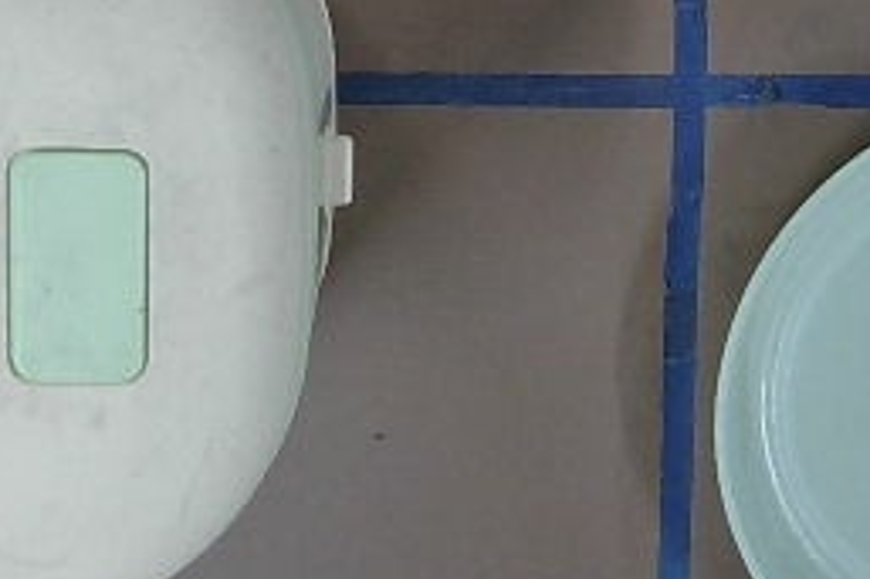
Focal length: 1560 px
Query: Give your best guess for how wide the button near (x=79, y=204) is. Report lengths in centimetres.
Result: 2.5 cm.
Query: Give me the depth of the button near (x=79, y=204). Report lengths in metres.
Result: 0.290 m.
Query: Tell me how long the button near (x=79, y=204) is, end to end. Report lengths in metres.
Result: 0.044 m.
